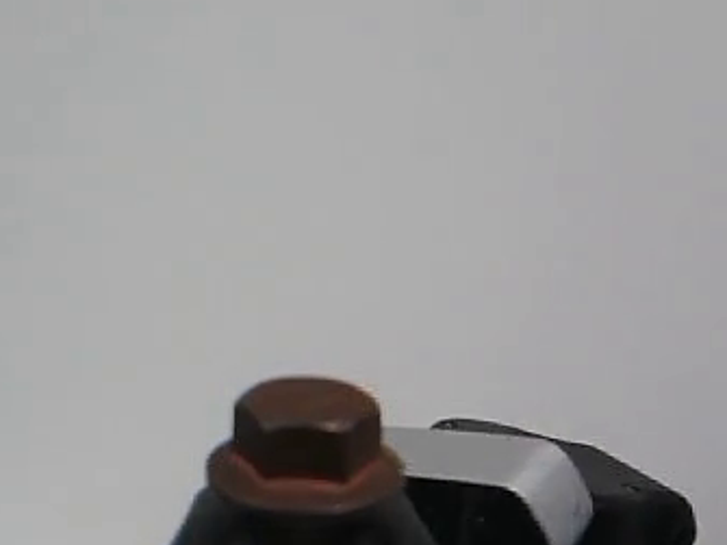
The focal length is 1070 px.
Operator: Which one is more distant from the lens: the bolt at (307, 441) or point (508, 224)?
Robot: I think point (508, 224).
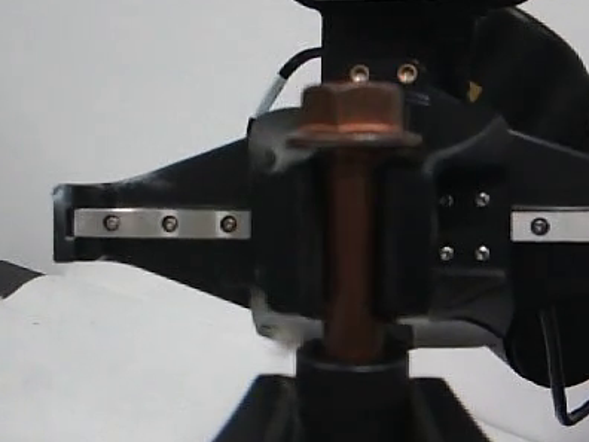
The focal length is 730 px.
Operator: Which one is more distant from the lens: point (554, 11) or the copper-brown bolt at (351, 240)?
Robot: I think point (554, 11).
